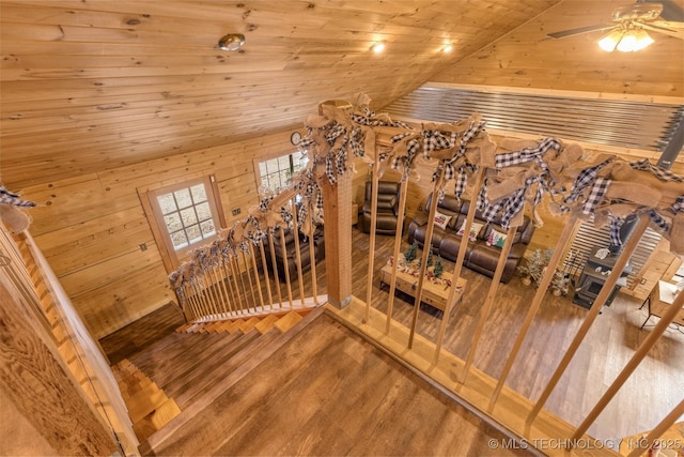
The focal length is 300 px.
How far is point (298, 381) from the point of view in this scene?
138 centimetres

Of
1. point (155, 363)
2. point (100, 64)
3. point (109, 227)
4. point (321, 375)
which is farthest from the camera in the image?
point (109, 227)

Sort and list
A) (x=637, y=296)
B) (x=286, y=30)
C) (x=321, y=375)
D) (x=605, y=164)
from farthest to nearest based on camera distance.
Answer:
(x=637, y=296) → (x=286, y=30) → (x=321, y=375) → (x=605, y=164)

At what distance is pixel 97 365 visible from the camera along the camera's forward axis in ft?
5.29

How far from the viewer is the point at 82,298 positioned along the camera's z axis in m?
3.78

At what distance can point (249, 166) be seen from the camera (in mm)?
4922

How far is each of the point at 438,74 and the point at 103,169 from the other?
17.3 feet

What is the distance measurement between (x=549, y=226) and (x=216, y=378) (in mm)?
5377

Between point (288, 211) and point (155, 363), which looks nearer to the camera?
point (288, 211)

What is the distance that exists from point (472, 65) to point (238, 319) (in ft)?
16.8

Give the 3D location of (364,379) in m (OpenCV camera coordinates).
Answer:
(0.11, 0.69, 1.38)

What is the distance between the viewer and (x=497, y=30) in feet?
13.5

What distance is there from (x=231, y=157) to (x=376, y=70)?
2.48m

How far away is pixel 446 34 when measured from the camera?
3490mm

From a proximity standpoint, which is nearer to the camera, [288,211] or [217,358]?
[288,211]

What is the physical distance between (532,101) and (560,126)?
0.56 meters

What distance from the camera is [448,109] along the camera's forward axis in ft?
17.9

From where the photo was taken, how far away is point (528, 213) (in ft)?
16.9

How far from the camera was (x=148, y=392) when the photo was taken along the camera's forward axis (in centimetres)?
195

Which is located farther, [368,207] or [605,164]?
[368,207]

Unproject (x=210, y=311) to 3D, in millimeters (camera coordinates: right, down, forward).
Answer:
(-1722, 1088, 3914)

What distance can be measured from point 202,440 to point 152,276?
388cm

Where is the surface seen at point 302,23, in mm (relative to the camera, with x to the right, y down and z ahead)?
(-277, -1459, 2133)
